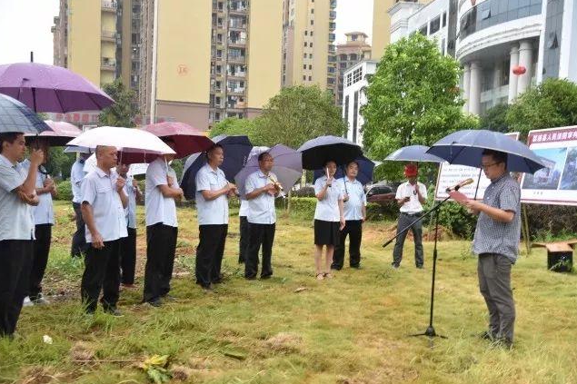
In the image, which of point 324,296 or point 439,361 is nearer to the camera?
point 439,361

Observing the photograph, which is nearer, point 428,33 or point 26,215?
point 26,215

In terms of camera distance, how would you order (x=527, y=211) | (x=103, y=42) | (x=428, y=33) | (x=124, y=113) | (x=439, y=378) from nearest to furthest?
(x=439, y=378) < (x=527, y=211) < (x=124, y=113) < (x=428, y=33) < (x=103, y=42)

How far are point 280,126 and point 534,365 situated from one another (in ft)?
71.0

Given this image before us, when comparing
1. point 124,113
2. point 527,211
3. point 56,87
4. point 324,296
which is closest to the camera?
point 56,87

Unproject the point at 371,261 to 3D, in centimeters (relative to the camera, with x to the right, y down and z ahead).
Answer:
(140, 119, 923)

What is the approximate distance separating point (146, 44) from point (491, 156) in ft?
192

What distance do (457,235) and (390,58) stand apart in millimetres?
9754

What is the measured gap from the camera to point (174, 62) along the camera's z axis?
5310cm

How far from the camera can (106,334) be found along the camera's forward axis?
15.1ft

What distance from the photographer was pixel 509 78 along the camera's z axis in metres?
38.9

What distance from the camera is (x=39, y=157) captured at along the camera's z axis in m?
4.12

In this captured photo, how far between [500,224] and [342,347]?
5.52ft

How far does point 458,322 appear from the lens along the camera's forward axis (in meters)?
5.44

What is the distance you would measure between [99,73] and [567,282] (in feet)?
200

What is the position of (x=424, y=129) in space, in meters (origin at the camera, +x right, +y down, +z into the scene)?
(4.76, -2.19, 19.01)

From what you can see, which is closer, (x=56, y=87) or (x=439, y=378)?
(x=439, y=378)

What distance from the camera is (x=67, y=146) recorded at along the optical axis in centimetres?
575

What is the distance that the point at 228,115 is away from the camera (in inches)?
2504

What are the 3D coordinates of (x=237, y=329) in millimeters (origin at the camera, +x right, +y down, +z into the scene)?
(-456, 1229, 4872)

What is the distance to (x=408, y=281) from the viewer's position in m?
7.41

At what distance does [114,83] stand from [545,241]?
112ft

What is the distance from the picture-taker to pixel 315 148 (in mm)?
7599
